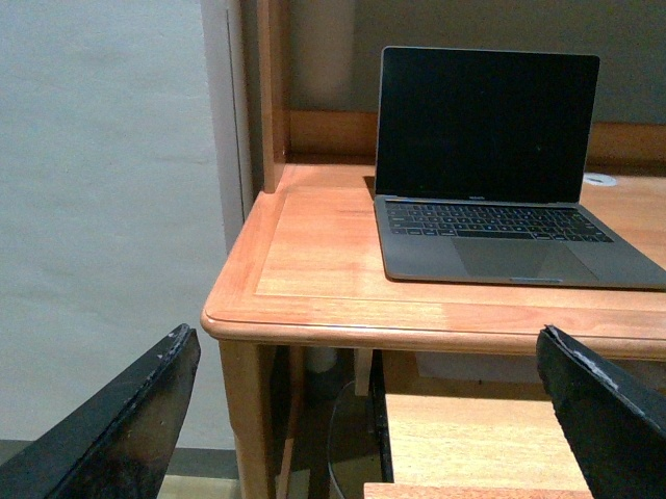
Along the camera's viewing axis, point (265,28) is 20.3 inches out.
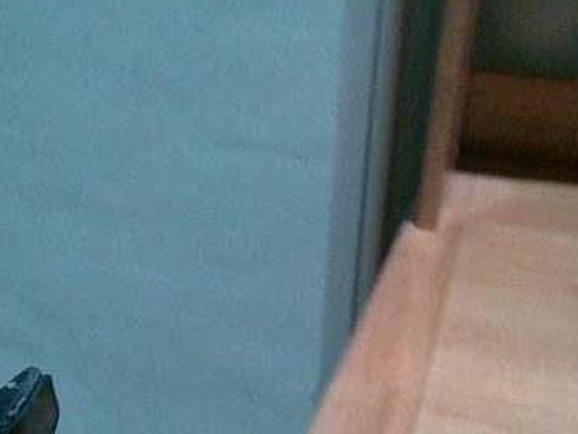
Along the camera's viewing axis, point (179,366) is 24.2 inches out.
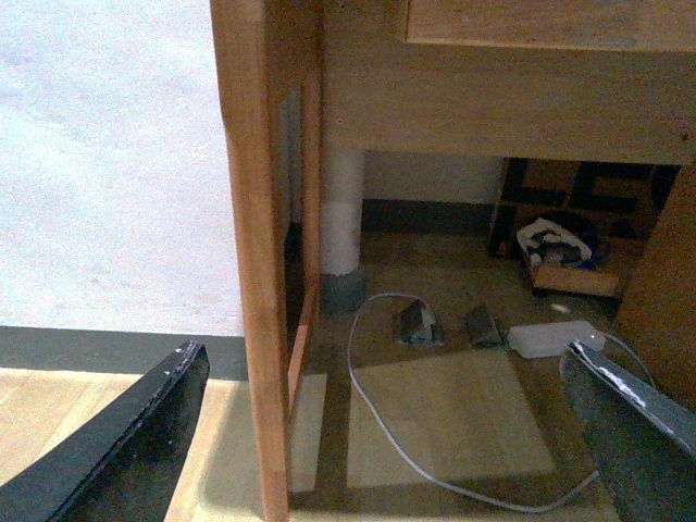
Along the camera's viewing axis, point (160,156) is 24.6 inches out.
